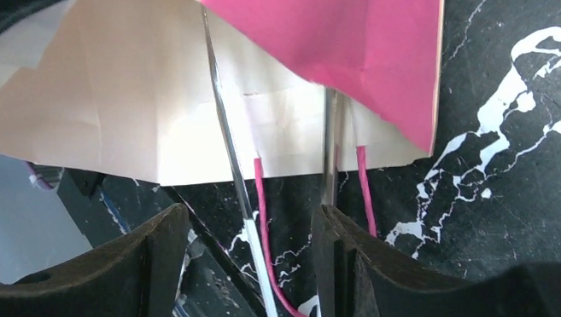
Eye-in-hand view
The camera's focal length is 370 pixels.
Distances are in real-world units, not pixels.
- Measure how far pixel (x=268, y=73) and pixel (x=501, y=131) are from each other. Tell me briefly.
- The estimated distance from pixel (x=501, y=131) to pixel (x=268, y=73) is 5.1in.
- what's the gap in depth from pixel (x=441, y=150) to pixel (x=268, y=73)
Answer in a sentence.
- The camera's distance to pixel (x=268, y=73) is greater than its distance to pixel (x=441, y=150) by 1.9in.
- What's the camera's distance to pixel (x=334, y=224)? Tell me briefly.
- In camera coordinates, pixel (x=334, y=224) has a depth of 4.5in.
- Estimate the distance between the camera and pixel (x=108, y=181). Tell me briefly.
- The estimated depth of pixel (x=108, y=181) from the camera is 13.4in.
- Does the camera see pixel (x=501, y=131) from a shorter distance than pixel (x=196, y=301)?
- Yes.
